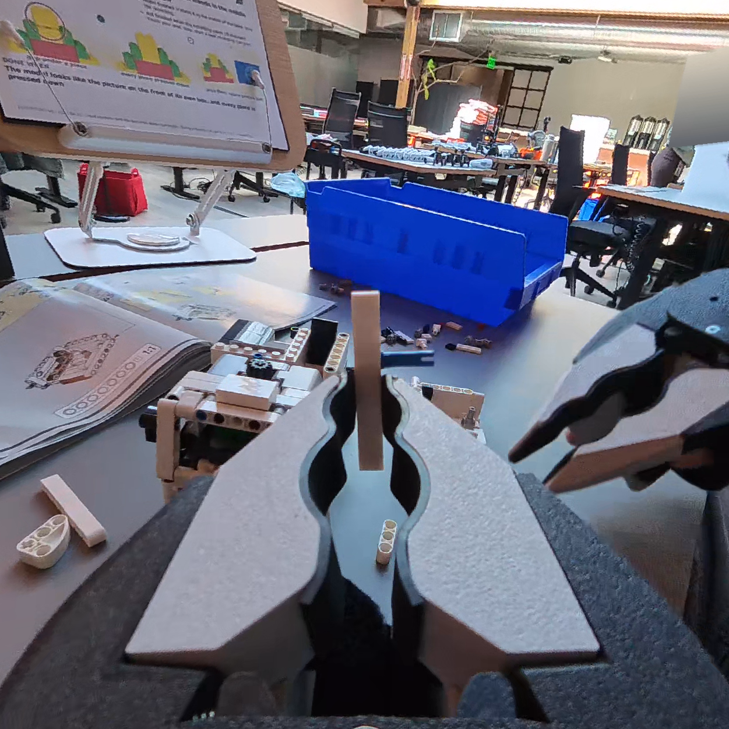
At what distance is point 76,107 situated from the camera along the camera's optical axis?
47.7 cm

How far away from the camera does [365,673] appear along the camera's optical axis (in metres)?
0.17

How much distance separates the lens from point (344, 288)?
1.966 feet

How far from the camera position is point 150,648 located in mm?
59

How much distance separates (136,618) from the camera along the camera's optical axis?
0.06 meters

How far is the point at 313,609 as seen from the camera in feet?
0.21

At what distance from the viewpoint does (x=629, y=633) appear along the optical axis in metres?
0.06

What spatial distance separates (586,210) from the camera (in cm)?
365.2

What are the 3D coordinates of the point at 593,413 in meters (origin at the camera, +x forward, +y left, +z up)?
(0.250, -0.125, -0.029)

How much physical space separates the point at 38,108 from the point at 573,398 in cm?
50.9

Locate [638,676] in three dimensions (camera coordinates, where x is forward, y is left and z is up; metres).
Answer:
(0.055, -0.036, -0.041)

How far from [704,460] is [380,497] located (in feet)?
0.54

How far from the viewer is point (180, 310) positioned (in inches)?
16.78

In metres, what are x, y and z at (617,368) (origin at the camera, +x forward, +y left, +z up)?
(0.245, -0.133, -0.005)
